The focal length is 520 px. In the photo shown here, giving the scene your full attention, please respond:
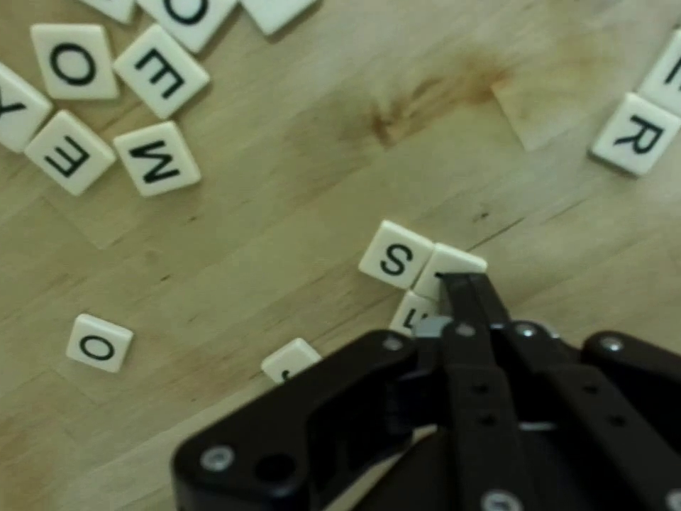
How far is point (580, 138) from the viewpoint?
5.85 inches

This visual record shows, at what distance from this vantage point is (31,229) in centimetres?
17.0

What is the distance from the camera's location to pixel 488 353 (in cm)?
11.6

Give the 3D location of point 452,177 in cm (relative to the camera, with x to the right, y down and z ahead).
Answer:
(3.4, -2.4, 15.6)

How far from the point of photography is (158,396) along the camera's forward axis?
0.202m

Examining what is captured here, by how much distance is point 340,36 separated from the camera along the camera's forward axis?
5.47 inches

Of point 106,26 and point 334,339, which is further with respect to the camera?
point 334,339

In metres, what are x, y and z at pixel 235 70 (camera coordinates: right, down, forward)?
(-0.028, -0.051, 0.144)

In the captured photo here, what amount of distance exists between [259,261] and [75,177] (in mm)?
59

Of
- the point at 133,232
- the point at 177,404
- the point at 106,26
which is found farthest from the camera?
the point at 177,404

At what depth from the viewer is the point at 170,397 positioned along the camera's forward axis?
20.2 centimetres

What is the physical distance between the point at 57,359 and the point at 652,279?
21.1 centimetres

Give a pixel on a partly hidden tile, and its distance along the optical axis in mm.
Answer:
(412, 309), 178 mm

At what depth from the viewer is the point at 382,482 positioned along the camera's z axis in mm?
84

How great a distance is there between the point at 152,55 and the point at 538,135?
0.109 meters

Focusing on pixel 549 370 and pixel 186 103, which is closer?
pixel 549 370

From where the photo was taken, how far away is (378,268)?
16.8cm

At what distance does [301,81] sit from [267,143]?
2.0 cm
